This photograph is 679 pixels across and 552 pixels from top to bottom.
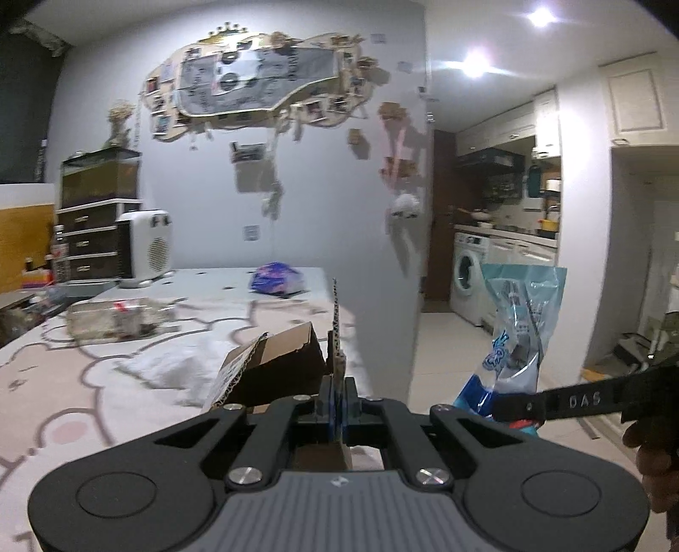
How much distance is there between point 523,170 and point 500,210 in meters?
0.59

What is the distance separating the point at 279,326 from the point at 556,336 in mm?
1843

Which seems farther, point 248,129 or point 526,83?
point 526,83

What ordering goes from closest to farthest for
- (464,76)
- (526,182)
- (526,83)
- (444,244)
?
(526,83), (464,76), (526,182), (444,244)

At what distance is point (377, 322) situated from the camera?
1.30m

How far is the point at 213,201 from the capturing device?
3.598ft

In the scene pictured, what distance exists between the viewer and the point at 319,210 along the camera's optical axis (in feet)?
3.76

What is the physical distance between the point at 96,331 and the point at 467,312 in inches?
116.99

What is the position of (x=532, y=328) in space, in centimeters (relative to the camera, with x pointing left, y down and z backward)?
(-15.4, 1.5, -21.8)

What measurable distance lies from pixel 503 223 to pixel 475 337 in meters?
1.34

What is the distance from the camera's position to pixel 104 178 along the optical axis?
835 millimetres

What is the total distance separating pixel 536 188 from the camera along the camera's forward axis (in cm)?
232.8

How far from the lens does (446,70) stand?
1.60m

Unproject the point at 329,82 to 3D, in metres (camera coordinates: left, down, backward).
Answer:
(0.035, -0.871, -0.985)

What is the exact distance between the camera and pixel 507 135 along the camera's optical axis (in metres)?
2.10

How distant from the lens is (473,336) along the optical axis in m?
2.56

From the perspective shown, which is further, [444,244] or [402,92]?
[444,244]

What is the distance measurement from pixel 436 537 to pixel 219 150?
1.28 meters

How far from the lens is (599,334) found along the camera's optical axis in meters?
1.33

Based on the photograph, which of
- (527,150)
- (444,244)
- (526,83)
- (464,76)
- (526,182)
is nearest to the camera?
(526,83)

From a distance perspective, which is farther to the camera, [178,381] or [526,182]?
[526,182]

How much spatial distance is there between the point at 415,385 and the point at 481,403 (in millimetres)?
1667

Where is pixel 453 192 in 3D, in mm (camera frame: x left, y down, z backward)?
(-1258, -1293, -3167)
